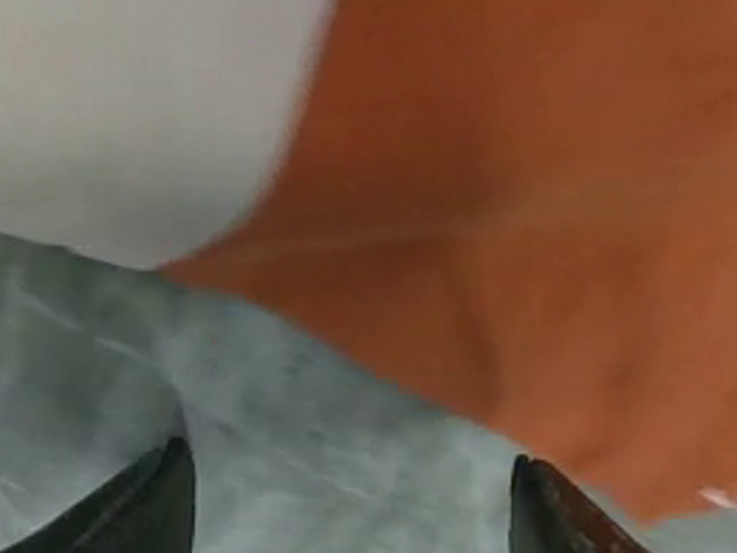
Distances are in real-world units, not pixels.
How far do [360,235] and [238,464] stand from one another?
0.04 metres

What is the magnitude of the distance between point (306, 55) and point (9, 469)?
0.07 m

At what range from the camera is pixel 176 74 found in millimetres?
123

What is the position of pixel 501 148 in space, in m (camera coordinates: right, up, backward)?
(0.016, 0.016, -0.137)

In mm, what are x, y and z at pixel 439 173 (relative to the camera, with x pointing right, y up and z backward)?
(9, 12, -137)

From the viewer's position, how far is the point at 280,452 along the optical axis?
0.16 meters

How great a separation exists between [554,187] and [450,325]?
23mm

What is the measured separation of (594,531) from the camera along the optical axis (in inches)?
4.40

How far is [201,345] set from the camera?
0.469ft

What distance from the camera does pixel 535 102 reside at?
5.31 inches

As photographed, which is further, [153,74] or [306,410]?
[306,410]

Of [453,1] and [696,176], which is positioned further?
[696,176]

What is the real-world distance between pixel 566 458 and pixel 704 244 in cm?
4.0

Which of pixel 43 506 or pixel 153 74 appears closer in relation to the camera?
pixel 153 74

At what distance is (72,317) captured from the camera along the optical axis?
13.6cm

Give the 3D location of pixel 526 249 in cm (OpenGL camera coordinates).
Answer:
(2.1, 0.3, -14.6)

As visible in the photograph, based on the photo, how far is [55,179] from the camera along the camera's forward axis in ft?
0.41

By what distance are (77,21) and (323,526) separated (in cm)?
8.5

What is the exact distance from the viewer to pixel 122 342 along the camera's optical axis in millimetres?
140

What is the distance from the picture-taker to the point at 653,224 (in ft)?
0.49

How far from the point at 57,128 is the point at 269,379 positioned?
45mm
